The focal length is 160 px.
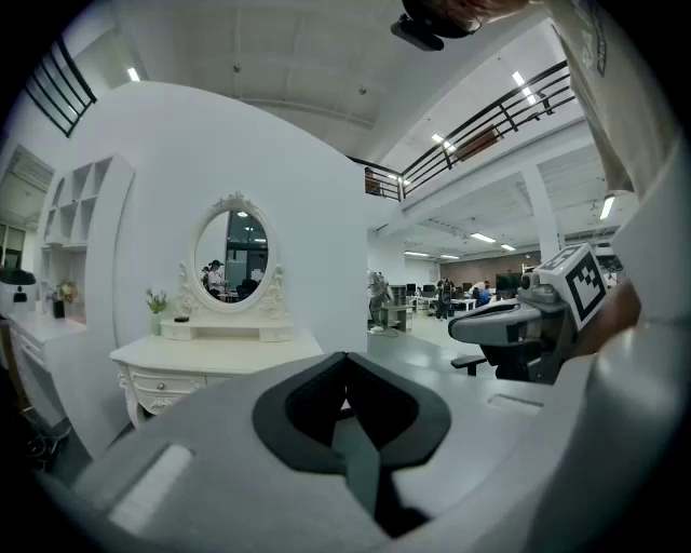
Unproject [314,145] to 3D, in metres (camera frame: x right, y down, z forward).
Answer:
(-0.247, -1.066, 1.129)

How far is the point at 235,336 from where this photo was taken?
2.542 ft

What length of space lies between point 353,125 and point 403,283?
14.289 ft

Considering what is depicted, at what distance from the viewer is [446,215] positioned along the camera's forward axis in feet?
11.03

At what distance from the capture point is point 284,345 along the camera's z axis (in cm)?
78.4

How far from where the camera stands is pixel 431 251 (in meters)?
5.07

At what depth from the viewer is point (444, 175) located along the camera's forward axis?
233.5 centimetres

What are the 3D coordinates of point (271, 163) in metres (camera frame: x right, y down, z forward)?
(-0.533, -0.809, 0.998)

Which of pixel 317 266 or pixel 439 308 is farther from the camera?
pixel 439 308

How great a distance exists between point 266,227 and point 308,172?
550 millimetres

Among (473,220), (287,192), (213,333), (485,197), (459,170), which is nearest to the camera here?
(213,333)

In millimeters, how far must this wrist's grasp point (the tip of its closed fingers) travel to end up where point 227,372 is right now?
630

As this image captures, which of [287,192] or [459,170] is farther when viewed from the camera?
[459,170]

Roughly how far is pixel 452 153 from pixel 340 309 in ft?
11.48

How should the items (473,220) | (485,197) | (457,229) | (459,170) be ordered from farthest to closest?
1. (457,229)
2. (473,220)
3. (485,197)
4. (459,170)

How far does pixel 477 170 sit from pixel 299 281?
3.07m

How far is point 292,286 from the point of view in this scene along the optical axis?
3.344 ft

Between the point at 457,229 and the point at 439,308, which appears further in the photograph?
the point at 439,308

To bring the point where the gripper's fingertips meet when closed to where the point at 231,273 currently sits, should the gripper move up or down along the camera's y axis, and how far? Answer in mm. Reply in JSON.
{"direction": "up", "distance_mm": 57}

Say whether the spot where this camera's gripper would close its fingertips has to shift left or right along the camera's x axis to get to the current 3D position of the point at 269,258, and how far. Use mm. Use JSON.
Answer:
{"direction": "left", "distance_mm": 461}

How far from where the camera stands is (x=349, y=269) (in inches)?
46.15

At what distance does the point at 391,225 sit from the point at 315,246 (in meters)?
3.27

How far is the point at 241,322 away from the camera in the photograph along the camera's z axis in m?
0.81

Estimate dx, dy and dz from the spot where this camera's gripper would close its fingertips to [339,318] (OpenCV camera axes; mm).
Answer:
(-44, 254, 1011)

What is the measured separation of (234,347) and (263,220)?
0.73 meters

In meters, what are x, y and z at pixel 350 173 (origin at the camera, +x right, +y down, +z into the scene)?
(0.047, -0.841, 1.230)

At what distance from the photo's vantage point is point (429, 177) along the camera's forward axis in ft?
9.60
